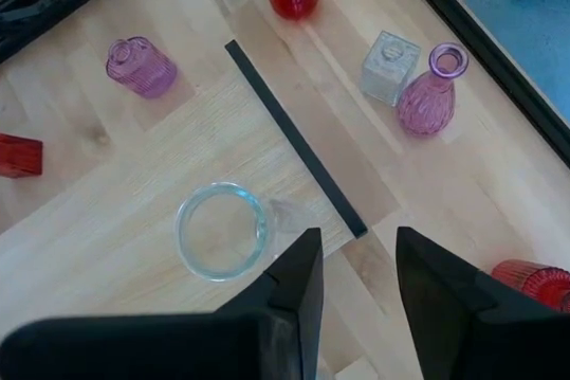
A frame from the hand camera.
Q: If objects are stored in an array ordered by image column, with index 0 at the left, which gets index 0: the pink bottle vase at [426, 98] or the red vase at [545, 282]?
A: the pink bottle vase
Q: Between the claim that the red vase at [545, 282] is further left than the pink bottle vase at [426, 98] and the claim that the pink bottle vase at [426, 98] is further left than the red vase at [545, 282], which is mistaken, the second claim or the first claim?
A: the first claim
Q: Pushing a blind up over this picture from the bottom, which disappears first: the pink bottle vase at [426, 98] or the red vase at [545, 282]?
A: the red vase
